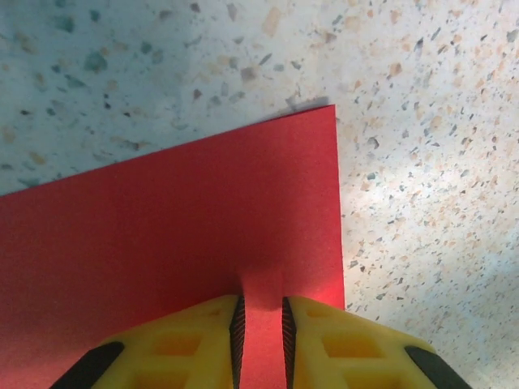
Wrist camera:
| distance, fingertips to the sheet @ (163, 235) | 40 mm |
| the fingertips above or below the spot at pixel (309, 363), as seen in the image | above |
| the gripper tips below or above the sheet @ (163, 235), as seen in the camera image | below |
